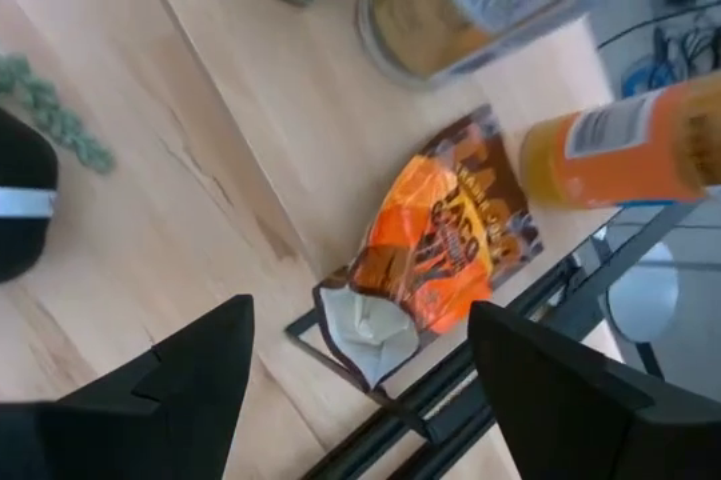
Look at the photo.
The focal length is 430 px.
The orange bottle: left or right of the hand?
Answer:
From what I can see, right.
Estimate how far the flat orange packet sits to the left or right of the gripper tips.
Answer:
Roughly 41 mm right for the flat orange packet.
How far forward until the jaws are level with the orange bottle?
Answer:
Something like 67 mm.
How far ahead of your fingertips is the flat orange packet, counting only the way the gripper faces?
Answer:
About 80 mm.
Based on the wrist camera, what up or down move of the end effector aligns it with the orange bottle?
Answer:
Approximately 33 mm up.
